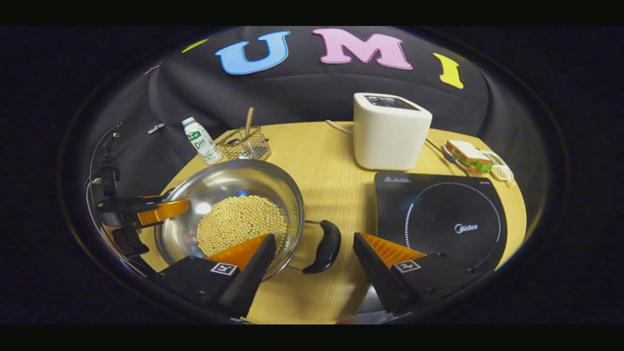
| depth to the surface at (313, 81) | 42.1 cm |
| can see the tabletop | Yes |
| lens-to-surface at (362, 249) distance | 11.3 cm |
